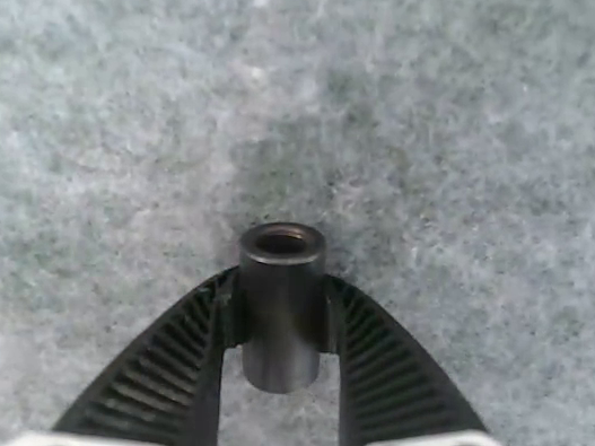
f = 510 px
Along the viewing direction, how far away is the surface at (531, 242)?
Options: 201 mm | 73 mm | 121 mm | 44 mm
121 mm
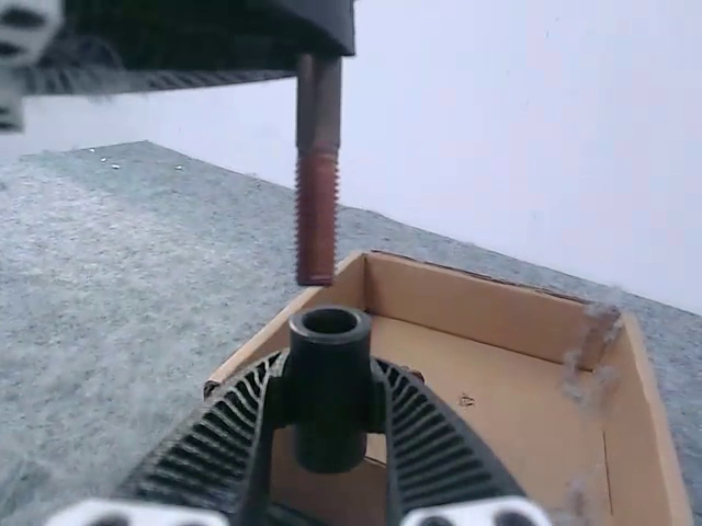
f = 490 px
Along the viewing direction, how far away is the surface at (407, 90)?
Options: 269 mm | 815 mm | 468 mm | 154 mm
468 mm
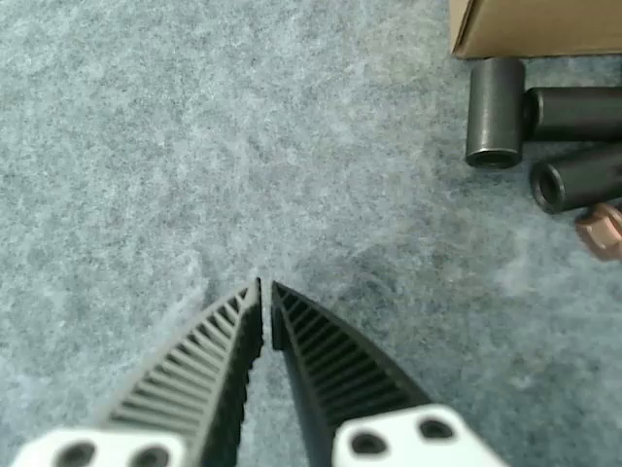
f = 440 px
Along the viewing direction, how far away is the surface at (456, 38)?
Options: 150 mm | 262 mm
150 mm
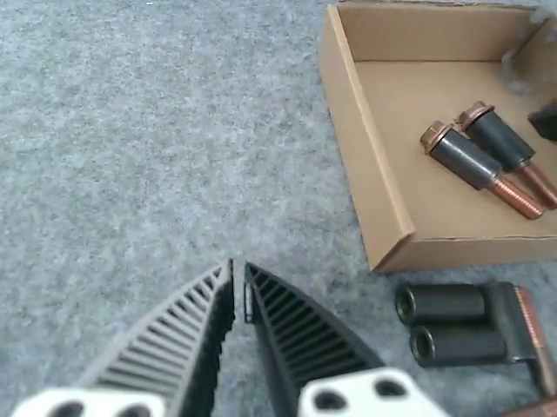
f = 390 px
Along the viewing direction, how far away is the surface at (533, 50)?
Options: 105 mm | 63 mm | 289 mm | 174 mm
289 mm
